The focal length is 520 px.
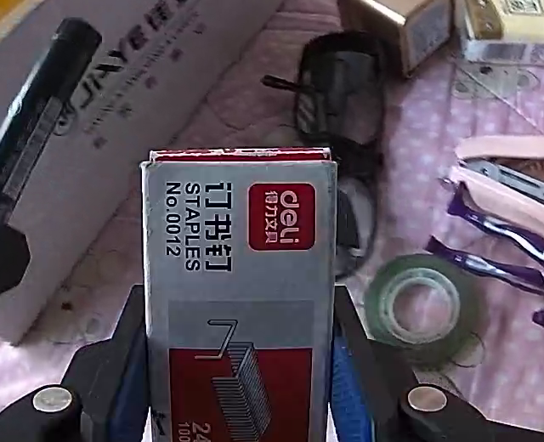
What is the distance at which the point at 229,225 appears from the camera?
100 millimetres

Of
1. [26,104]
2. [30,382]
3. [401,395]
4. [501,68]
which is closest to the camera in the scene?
[401,395]

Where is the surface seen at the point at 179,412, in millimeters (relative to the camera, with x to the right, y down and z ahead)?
(-19, 40, 103)

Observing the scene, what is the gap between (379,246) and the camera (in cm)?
23.9

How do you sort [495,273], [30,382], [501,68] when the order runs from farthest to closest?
[501,68]
[30,382]
[495,273]

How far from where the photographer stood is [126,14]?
22.1 centimetres

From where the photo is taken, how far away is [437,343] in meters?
0.21

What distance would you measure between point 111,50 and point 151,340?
0.552 ft

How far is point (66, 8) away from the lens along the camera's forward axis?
0.19 meters

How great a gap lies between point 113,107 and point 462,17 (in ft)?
0.64

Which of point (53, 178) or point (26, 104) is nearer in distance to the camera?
point (26, 104)

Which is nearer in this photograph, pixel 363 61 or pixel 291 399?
pixel 291 399

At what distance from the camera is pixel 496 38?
24.9cm

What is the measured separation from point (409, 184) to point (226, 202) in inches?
6.63

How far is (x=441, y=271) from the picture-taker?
0.22 metres

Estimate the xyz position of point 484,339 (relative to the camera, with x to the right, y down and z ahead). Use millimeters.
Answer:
(90, 52, 206)

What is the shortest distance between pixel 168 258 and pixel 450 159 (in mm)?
189

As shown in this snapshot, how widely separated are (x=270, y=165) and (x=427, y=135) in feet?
0.60

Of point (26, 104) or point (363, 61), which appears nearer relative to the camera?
point (26, 104)

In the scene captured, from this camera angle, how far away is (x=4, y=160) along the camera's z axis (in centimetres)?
12.4

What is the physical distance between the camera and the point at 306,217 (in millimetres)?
101

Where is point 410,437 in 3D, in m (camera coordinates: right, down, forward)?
(0.022, 0.035, 0.077)

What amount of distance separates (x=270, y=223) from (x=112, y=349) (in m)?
0.04
